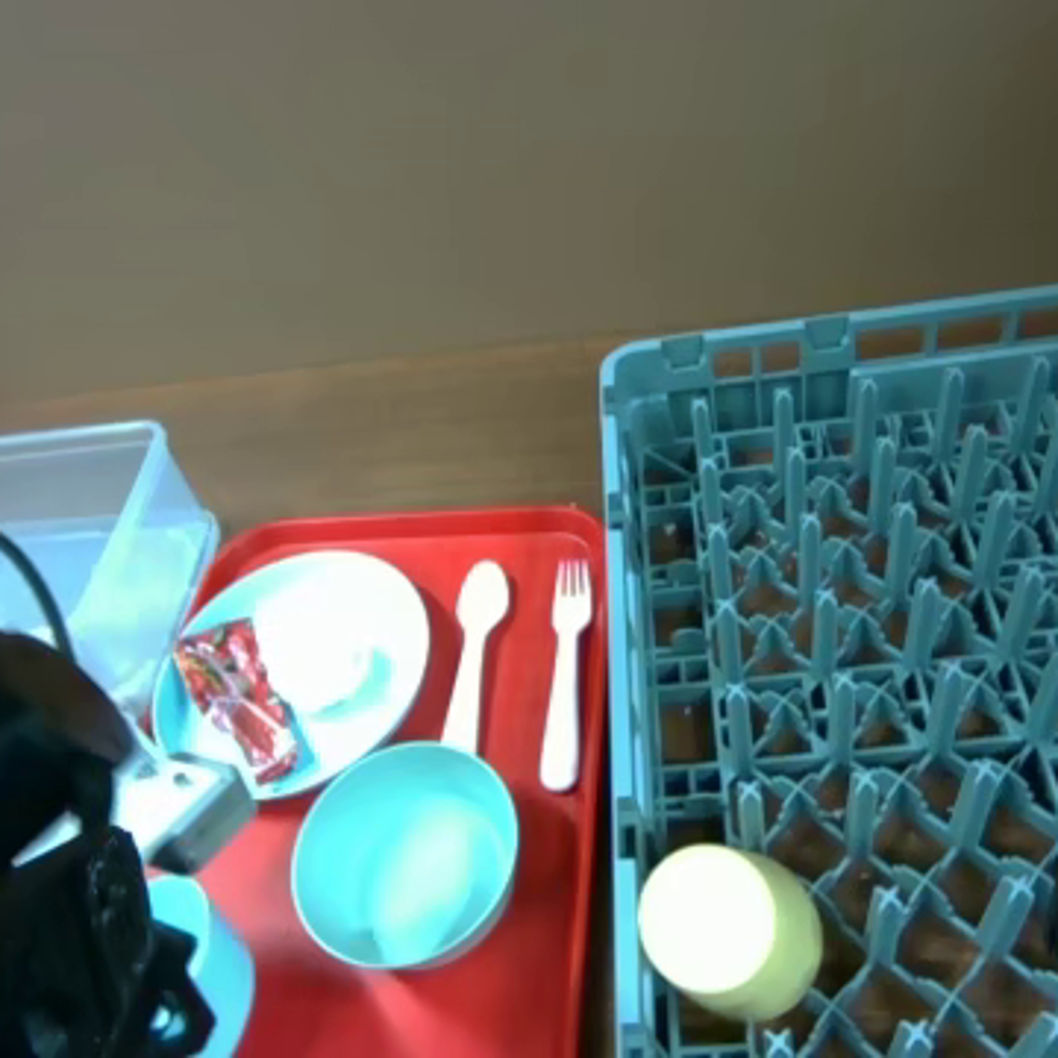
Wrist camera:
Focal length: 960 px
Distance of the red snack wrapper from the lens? 626 mm
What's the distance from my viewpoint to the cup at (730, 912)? 382 mm
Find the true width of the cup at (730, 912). 83 mm
